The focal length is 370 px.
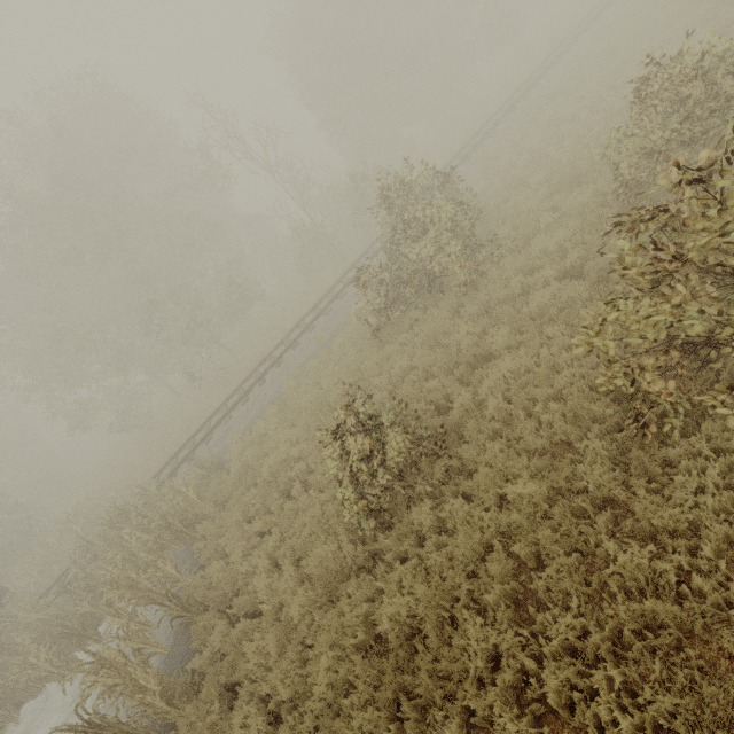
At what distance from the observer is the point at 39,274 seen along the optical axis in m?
20.3

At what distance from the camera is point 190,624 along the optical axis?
26.9 ft

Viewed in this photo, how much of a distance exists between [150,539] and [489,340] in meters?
11.2

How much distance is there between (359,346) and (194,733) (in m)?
9.77

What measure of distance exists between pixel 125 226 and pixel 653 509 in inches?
998

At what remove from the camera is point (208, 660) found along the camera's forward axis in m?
7.48

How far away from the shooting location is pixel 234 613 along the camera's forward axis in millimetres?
7883

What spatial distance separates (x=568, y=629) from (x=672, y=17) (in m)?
20.4

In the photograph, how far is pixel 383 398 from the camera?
31.5 ft

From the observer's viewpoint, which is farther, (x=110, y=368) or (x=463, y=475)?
(x=110, y=368)

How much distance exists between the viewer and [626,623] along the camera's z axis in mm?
3609

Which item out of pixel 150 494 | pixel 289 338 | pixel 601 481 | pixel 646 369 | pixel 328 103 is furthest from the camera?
pixel 328 103

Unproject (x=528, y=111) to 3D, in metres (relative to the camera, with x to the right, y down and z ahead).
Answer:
(7.71, -12.21, 17.56)

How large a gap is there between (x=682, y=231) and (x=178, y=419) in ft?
80.5

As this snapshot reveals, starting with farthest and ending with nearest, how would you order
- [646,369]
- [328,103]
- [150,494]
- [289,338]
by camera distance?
[328,103] → [289,338] → [150,494] → [646,369]

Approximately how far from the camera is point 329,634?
5.51 metres

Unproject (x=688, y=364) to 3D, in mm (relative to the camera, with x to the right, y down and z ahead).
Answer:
(4061, -36, 4633)

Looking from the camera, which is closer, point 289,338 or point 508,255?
point 508,255

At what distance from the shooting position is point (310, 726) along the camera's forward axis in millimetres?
4812

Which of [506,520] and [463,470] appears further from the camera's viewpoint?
[463,470]

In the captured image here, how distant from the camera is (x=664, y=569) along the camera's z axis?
12.7ft

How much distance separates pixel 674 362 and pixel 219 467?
13391 mm

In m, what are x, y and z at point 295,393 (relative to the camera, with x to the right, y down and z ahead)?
(-2.56, 0.96, 13.12)
